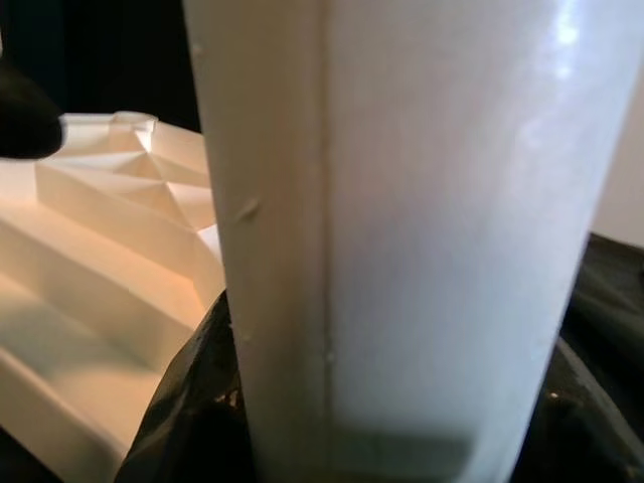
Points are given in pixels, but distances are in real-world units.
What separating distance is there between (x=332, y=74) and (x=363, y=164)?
0.010 meters

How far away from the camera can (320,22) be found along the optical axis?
42mm

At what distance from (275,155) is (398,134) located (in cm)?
1.5

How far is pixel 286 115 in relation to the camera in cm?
4.6

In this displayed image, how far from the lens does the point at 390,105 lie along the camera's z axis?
0.141ft

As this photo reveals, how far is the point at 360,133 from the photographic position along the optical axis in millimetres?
45

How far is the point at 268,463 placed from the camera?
0.060 m

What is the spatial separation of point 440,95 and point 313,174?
1.6cm

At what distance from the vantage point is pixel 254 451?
0.201ft

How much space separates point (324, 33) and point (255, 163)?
17 millimetres

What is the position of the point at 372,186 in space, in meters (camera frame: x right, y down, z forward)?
(0.006, -0.006, 0.046)

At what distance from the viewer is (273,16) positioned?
0.044 metres

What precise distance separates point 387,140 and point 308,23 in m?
0.015

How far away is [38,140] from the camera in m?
0.092

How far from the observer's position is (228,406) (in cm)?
5.8

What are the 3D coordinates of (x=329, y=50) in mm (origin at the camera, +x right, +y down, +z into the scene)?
(1, -19, 42)

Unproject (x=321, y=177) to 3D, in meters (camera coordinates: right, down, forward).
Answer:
(0.000, -0.007, 0.047)
